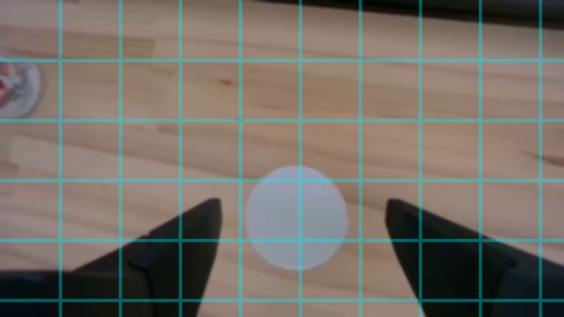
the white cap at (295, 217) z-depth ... 5.0 in.
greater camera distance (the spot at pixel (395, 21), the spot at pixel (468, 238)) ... The spot at pixel (395, 21).
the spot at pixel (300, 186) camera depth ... 5.0 in.
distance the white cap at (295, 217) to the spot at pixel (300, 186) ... 0.5 in.
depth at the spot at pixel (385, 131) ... 7.5 in.
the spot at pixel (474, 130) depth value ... 7.3 in.
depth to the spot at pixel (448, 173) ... 7.2 in.
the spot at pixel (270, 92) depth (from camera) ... 8.1 in.
